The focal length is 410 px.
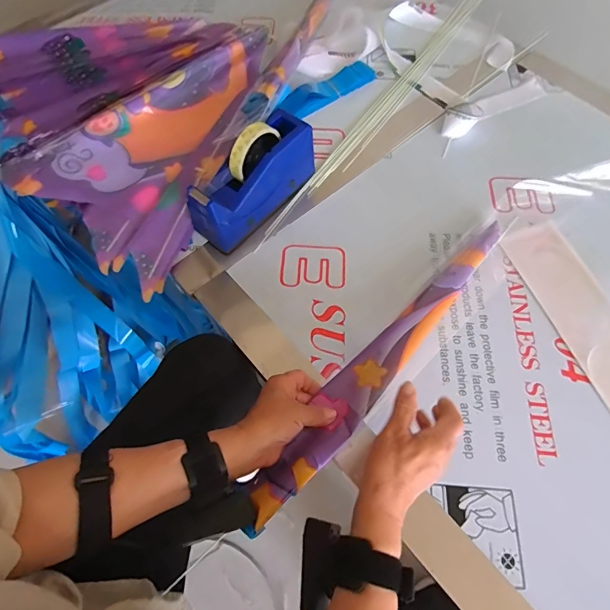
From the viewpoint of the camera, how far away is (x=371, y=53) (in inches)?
30.50

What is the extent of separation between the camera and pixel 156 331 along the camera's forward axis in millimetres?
981

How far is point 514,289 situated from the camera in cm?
56.1

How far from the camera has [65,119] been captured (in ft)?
2.333

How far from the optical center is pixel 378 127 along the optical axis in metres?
0.699

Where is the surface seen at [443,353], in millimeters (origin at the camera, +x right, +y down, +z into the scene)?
(179, 63, 525)

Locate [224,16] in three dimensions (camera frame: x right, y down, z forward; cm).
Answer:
(-17.0, -60.7, 85.7)

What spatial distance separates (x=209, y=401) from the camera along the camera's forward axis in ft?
1.683

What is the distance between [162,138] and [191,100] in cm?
9.7

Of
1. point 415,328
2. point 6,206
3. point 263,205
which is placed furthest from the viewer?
point 6,206

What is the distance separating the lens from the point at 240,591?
2.601 feet

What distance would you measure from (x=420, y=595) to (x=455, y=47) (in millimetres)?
1017

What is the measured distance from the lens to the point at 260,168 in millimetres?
553

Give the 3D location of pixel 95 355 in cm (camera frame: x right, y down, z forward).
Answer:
(-49.1, 11.8, 95.4)

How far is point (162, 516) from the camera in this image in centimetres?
37.0

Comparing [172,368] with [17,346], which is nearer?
[172,368]

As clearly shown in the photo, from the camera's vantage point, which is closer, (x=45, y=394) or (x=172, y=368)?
(x=172, y=368)

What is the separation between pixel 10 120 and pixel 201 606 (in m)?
0.972

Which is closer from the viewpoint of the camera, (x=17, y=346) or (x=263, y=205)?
(x=263, y=205)

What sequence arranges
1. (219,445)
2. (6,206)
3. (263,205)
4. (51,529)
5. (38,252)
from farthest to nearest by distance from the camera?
(38,252), (6,206), (263,205), (219,445), (51,529)

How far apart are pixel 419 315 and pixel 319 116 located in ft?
1.341

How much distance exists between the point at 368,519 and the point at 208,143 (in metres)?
0.564

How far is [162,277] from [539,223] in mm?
552
